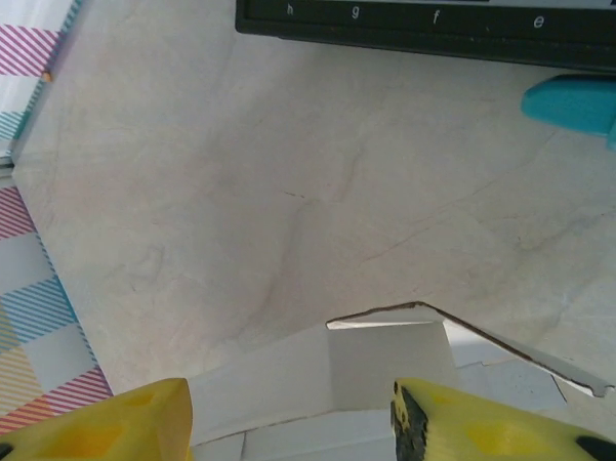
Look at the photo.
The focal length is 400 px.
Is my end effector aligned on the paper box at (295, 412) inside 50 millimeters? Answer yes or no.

Yes

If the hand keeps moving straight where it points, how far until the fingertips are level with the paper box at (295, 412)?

Around 1.7 centimeters

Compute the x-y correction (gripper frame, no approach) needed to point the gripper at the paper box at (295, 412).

Right by 0.2 centimeters, down by 2.3 centimeters

